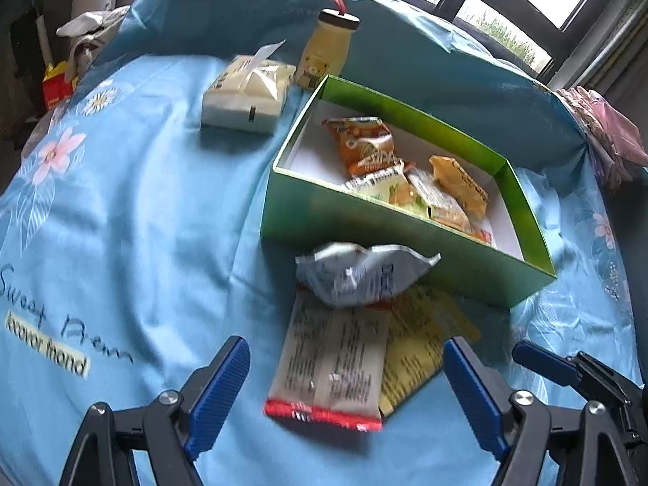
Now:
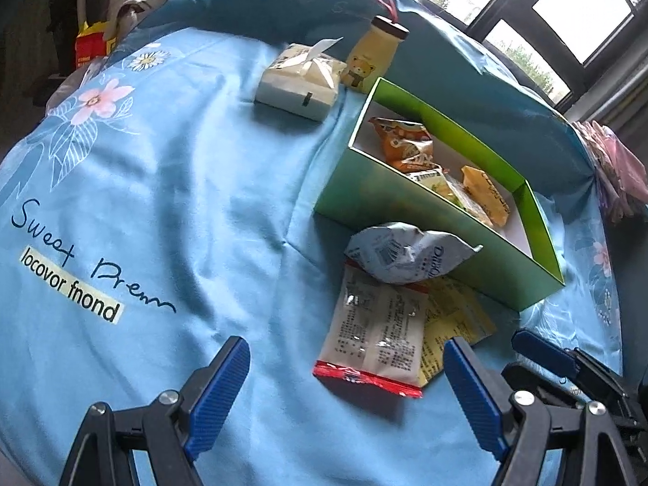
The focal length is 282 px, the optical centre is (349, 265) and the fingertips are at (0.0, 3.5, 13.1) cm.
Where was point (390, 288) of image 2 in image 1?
[344, 313]
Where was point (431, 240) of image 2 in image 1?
[376, 259]
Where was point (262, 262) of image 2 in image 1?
[209, 301]
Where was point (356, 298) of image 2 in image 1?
[304, 329]
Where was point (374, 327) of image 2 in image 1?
[325, 359]
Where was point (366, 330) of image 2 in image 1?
[316, 363]
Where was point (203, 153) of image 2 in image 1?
[146, 196]
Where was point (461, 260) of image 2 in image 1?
[417, 275]
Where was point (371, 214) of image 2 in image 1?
[323, 231]
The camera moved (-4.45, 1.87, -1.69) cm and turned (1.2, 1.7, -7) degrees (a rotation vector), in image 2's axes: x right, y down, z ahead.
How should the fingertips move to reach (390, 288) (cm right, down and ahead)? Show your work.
Same point in image 1: (344, 313)
Lens distortion: small
Corrected for the turn = (344, 313) rotated by (-1.2, -1.7, 7) degrees = (329, 318)
Shift in x = 329 - 390 = -61 px
Pixels from centre = 329 - 349 = -20 px
Depth = (focal length * move right - pixels from centre * move ahead) / shift = (282 * (-4.45) - (-20) * (-1.69)) / (-61) = (-1254.9 - 33.8) / (-61) = -1288.7 / (-61) = 21.1 cm
Right of the camera = (x - centre x) * depth / focal length = (390 - 349) * 21.1 / 282 = 3.1 cm
Down from the camera = (y - centre y) * depth / focal length = (288 - 265) * 21.1 / 282 = 1.7 cm
Offset = (right, down, depth) - fingertips = (3.1, 1.7, 21.1) - (0.0, 3.5, 13.1) = (3.1, -1.8, 8.0) cm
Would closing now pinch that exact spot? no
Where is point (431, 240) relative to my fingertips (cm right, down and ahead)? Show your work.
Same point in image 1: (376, 259)
Lens distortion: small
Corrected for the turn = (376, 259) rotated by (-1.2, -1.7, 7) degrees = (368, 268)
Shift in x = 368 - 431 = -63 px
Pixels from centre = 368 - 349 = 19 px
Depth = (focal length * move right - pixels from centre * move ahead) / shift = (282 * (-4.45) - 19 * (-1.69)) / (-63) = (-1254.9 - (-32.11)) / (-63) = -1222.79 / (-63) = 19.4 cm
Right of the camera ~ 5.8 cm
Down from the camera ~ -1.8 cm
Offset = (right, down, depth) - fingertips = (5.8, -1.8, 19.4) - (0.0, 3.5, 13.1) = (5.8, -5.3, 6.3) cm
Would closing now pinch that exact spot? no
